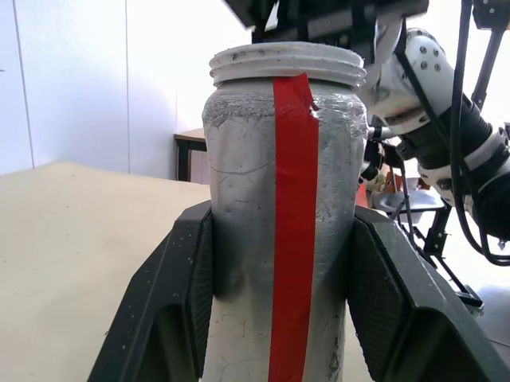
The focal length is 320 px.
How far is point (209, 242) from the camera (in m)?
0.083
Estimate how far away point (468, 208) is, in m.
0.294
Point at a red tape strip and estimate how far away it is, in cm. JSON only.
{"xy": [296, 125], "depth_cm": 6.8}
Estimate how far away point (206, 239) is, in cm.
8.0
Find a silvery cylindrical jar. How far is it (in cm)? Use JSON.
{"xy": [237, 115], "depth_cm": 7.1}
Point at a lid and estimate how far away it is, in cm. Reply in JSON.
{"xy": [327, 63], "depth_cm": 7.0}
